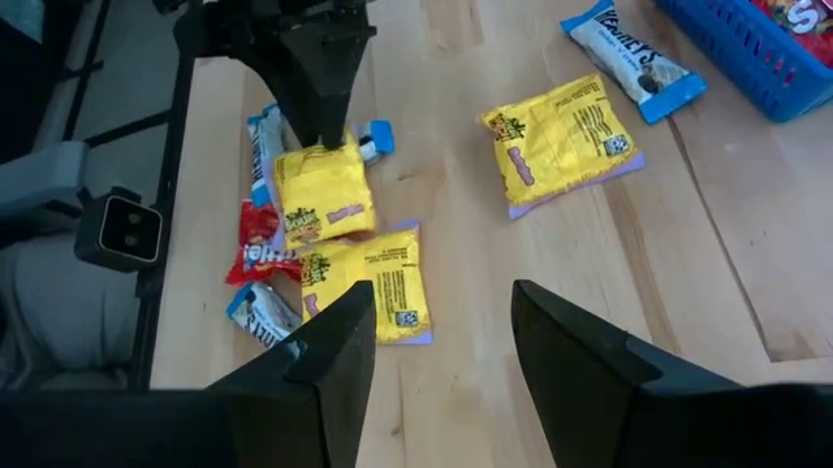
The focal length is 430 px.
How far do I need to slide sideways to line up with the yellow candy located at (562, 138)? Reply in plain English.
72 millimeters to the right, approximately.
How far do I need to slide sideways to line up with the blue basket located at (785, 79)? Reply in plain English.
158 millimeters to the right, approximately.
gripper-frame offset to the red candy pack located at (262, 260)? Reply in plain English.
The gripper should go 108 millimeters to the left, 58 millimeters down and 153 millimeters forward.
